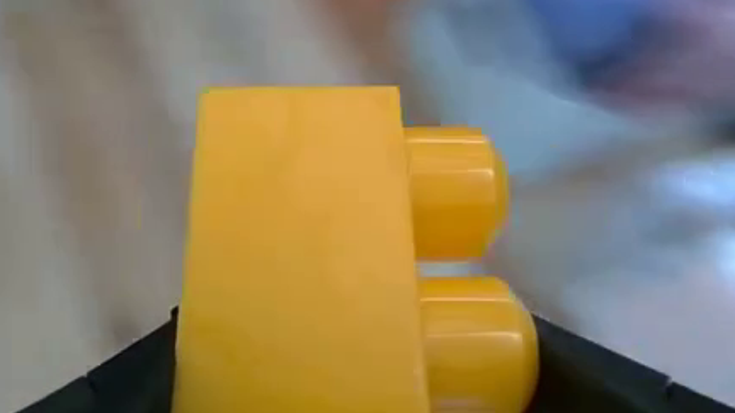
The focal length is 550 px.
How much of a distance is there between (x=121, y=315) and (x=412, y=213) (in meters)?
0.174

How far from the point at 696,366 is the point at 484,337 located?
0.267 meters

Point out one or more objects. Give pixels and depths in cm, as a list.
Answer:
- yellow brick [305, 262]: 8.8 cm

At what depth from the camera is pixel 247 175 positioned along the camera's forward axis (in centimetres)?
9.4

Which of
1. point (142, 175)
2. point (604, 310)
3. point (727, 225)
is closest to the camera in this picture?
point (142, 175)

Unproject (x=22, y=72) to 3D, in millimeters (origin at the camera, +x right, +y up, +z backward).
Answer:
(-170, 67, -260)

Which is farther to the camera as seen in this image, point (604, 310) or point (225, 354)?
point (604, 310)

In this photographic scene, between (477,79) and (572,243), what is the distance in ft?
0.337

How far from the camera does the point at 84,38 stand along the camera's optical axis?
0.279 metres

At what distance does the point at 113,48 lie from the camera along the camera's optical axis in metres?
0.281

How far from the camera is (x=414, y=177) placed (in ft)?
0.331

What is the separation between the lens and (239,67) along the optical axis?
0.299m

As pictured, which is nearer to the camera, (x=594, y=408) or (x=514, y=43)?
(x=594, y=408)

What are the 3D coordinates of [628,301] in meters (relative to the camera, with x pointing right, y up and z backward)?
(0.136, -0.051, -0.305)

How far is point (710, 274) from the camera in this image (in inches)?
13.00

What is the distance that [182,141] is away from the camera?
26.9 centimetres

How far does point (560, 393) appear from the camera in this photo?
85 mm
